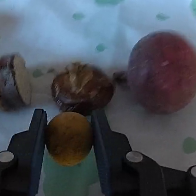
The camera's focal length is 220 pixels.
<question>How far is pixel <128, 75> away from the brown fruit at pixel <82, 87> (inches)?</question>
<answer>1.2 in</answer>
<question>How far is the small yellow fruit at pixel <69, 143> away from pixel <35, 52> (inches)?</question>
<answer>4.0 in</answer>
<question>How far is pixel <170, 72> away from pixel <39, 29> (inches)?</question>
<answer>5.3 in</answer>
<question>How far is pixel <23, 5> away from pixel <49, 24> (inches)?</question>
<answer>2.1 in</answer>
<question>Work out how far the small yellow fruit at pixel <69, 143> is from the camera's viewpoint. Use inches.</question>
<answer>4.2 in</answer>
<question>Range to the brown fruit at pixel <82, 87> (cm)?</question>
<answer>13.3 cm</answer>
